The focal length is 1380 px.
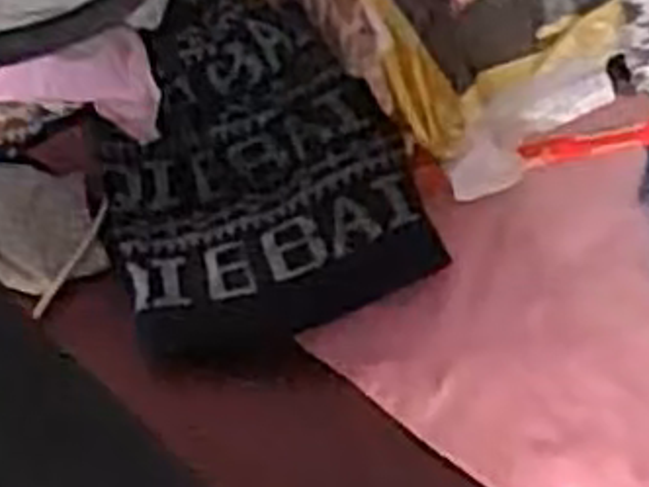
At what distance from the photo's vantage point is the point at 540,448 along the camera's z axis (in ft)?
2.332

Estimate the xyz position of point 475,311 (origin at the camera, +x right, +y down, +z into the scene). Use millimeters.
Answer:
(80, 36, 735)

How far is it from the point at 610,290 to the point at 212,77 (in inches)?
9.46

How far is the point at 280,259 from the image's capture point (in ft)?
2.360

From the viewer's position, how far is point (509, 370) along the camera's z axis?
724 mm

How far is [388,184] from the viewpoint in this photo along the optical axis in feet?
2.399

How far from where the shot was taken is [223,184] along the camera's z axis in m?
0.765

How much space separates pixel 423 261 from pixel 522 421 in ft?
0.323

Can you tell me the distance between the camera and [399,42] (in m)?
0.700

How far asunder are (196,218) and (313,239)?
0.075 metres

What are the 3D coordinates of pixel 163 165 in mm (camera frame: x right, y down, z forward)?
(-91, -44, 777)

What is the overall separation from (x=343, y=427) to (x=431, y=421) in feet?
0.163

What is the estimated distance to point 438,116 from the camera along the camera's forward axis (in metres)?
0.687

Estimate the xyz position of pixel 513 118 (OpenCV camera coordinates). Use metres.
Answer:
(0.098, -0.065, 0.725)

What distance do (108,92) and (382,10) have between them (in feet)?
0.509

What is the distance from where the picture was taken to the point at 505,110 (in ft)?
2.361

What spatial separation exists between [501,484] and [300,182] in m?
0.190

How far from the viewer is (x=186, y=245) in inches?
29.83
